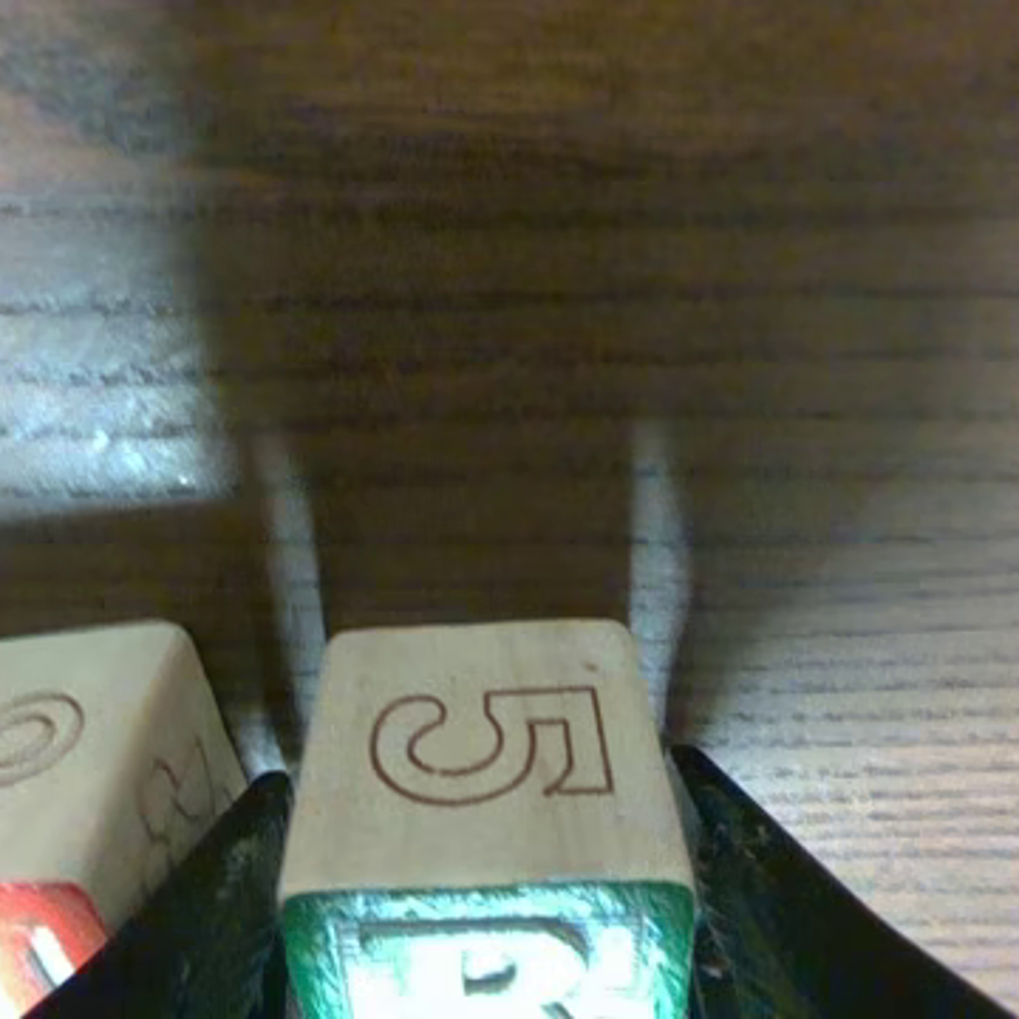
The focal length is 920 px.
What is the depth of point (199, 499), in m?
0.083
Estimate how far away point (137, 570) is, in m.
0.087
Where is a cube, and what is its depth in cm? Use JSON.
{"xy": [488, 876], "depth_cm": 7.2}
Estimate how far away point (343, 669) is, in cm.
8.7
